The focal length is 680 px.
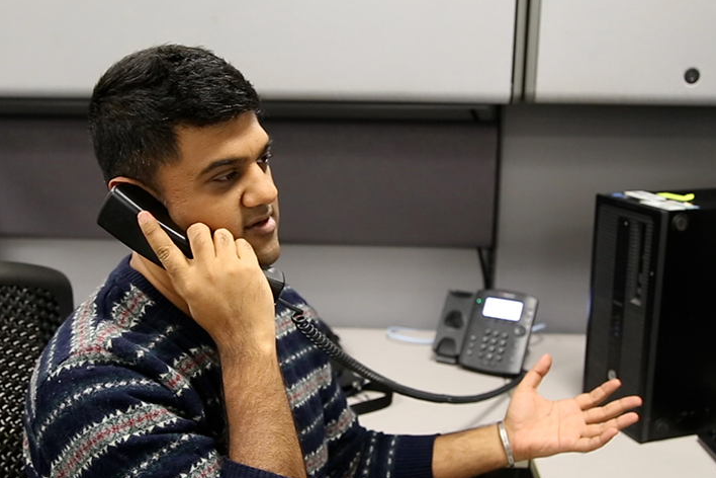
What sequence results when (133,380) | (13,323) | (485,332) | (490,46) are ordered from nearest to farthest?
(133,380) → (13,323) → (490,46) → (485,332)

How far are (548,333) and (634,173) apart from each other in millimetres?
399

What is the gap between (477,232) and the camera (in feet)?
4.74

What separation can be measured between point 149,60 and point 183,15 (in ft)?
1.25

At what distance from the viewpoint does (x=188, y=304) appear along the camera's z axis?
777 millimetres

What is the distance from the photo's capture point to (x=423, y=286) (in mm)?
1534

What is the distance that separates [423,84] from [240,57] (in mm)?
310

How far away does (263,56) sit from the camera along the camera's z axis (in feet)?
3.73

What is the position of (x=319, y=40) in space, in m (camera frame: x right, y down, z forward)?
(-0.06, -0.33, 1.13)

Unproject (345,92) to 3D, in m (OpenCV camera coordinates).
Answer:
(-0.02, -0.25, 1.15)

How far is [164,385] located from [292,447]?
0.52 ft

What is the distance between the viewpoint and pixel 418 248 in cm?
152

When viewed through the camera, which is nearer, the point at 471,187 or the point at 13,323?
the point at 13,323

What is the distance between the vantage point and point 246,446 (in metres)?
0.73

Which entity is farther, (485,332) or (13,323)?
(485,332)

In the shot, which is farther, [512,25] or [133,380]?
[512,25]

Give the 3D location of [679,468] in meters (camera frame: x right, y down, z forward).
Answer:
(0.47, 0.33, 0.97)

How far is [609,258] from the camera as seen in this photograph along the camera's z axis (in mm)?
1094

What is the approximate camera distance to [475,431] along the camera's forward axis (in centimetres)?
100

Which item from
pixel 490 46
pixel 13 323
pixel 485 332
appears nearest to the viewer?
pixel 13 323

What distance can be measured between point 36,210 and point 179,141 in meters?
0.86

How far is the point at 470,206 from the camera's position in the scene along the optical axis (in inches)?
56.4

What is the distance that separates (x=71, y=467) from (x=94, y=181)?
0.89 meters
